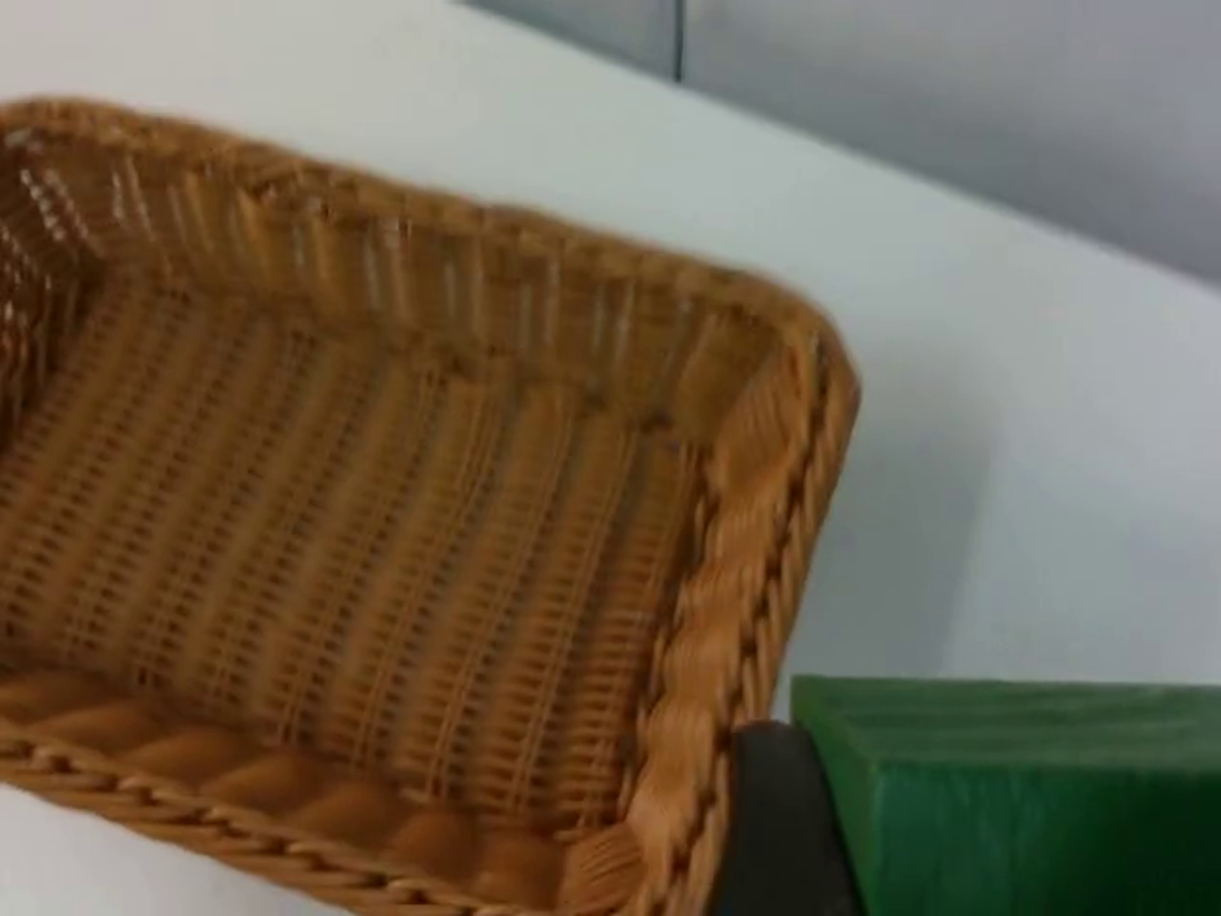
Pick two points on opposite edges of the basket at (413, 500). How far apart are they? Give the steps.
Physical span ≈ 19.5 cm
Edges: (267, 876), (445, 194)
Apparent span = sqrt((445 - 267)^2 + (876 - 194)^2) = 705 px
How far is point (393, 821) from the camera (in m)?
0.31
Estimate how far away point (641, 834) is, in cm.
30.0
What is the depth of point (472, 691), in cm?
34.6
